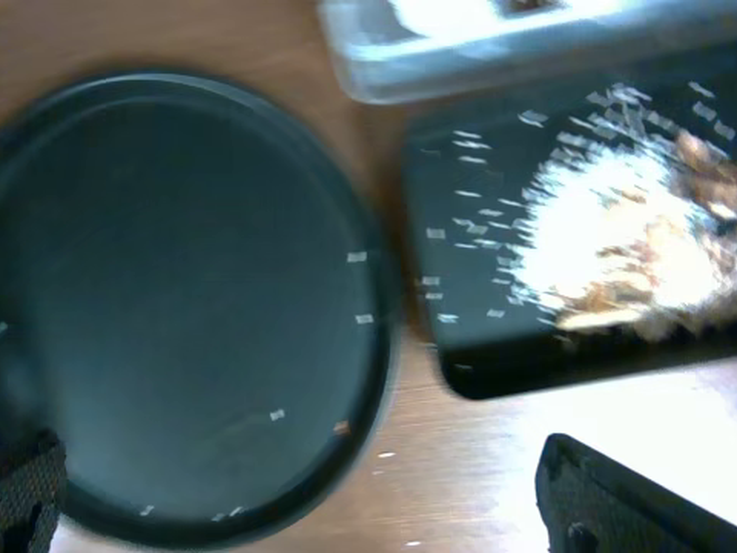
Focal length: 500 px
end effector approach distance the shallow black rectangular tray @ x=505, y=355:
0.221 m
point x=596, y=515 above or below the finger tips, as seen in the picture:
below
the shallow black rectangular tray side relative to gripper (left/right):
right
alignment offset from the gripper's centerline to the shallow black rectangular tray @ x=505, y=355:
0.143 m to the right, then 0.124 m down
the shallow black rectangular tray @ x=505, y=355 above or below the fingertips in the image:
above
